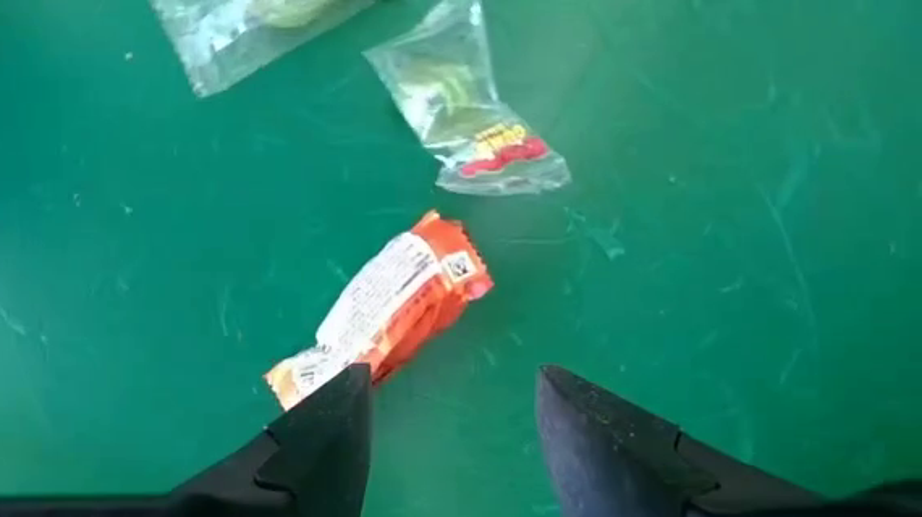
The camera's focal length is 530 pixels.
Q: To make the orange packet at <413, 288> bump the pale greenish crinkly-wrapped sweet at <230, 34> by a sideways shove, should the shove go rightward or leftward, as the camera sees it?
A: Leftward.
Q: To bring the pale greenish crinkly-wrapped sweet at <230, 34> into the middle of the view after focusing on the orange packet at <413, 288>, should I tell the operator to pan left or right?
A: Left.
Q: If y increases upward from the bottom of the image, is the y of the orange packet at <413, 288> minus the y of the pale greenish crinkly-wrapped sweet at <230, 34> negative or positive?
A: Negative.
